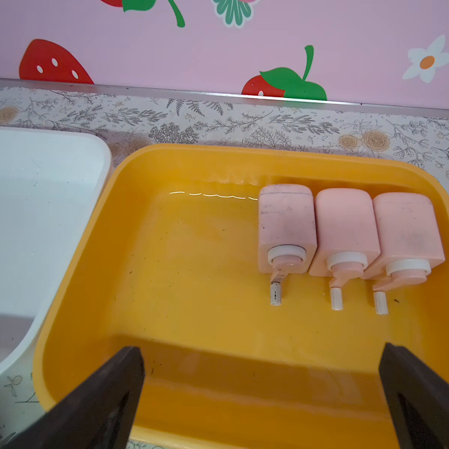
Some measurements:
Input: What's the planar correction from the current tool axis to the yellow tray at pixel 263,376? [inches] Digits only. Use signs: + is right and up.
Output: [0.1, -6.0]
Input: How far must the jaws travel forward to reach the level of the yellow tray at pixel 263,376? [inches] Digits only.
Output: 3.8
